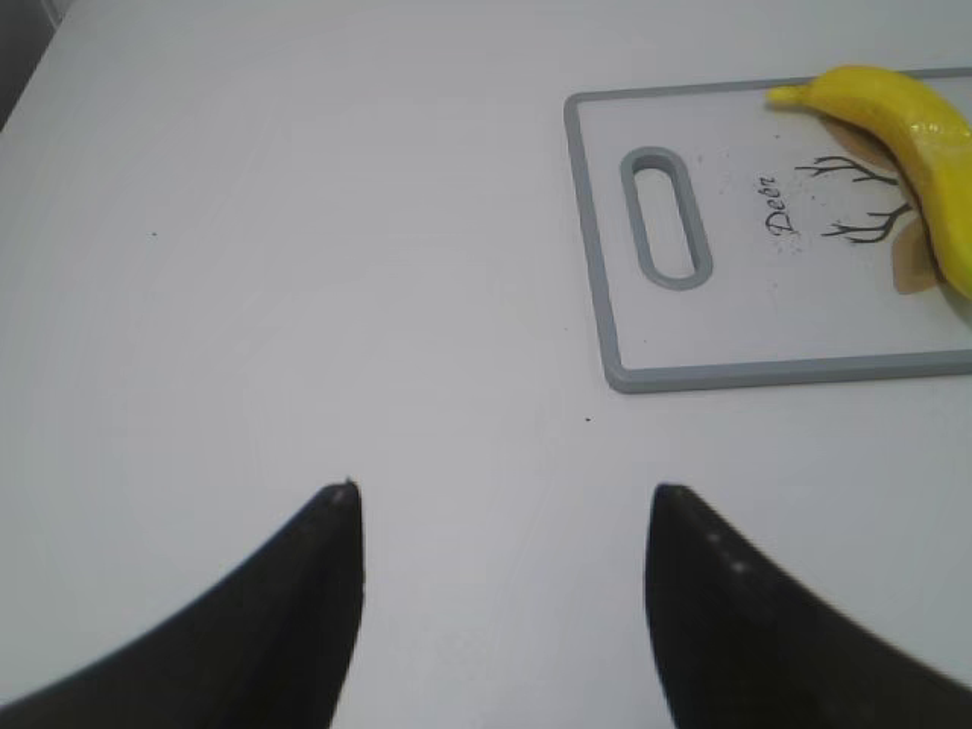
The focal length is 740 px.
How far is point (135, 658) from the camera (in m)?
0.072
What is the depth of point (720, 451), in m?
0.360
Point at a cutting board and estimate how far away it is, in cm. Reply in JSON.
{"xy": [792, 274], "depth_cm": 40.8}
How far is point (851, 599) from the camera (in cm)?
32.0
